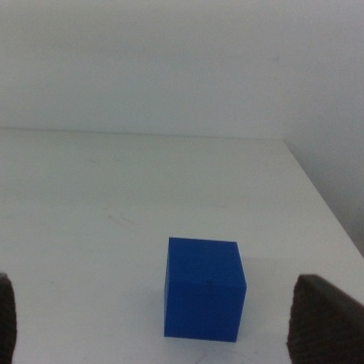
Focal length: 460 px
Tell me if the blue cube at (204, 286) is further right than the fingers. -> Yes.
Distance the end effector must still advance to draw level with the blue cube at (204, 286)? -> 6 in.
